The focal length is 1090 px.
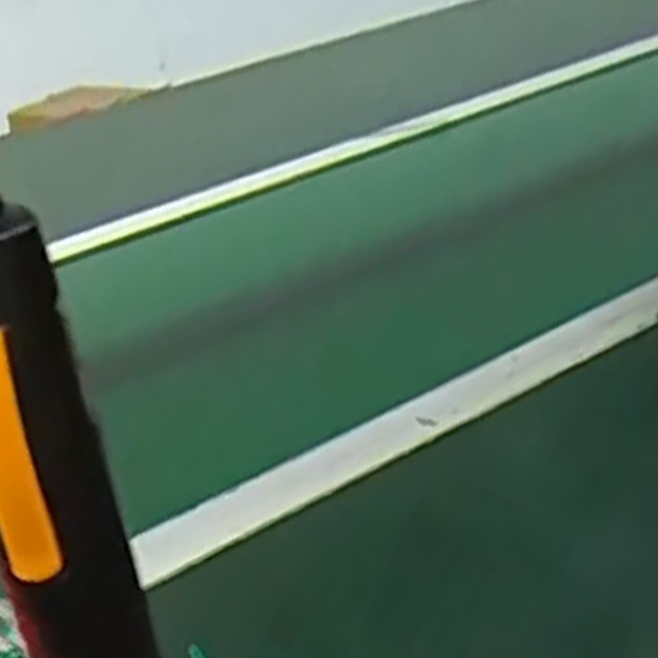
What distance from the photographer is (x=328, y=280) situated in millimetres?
1214

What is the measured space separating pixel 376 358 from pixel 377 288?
0.092 metres

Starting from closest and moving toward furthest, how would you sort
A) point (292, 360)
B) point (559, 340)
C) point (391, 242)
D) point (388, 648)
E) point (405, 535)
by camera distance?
point (388, 648) < point (405, 535) < point (559, 340) < point (391, 242) < point (292, 360)

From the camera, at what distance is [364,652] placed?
49.1cm

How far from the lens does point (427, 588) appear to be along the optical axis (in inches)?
20.68

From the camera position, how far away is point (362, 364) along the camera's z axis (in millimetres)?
1254

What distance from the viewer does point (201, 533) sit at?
1.911ft

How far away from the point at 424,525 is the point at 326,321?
688mm

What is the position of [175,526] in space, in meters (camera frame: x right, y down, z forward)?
(-0.083, 0.107, 0.588)

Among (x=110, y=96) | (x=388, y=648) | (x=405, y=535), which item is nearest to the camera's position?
(x=388, y=648)

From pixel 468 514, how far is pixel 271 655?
0.468ft

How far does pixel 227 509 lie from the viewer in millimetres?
598

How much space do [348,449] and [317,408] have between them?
2.166 ft

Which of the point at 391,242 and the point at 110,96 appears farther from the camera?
the point at 110,96

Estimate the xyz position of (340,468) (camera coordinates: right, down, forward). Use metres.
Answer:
(0.006, 0.081, 0.631)

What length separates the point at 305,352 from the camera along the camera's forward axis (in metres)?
1.269

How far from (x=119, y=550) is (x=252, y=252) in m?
0.926

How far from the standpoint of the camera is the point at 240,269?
1.217 m

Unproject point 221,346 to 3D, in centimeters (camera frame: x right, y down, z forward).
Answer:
(-12.5, 2.1, 127.3)

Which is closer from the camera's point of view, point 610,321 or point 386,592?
point 386,592

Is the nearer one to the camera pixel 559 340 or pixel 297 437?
pixel 559 340

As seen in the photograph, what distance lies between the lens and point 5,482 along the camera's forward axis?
0.242 meters

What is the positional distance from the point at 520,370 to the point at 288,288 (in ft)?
1.849
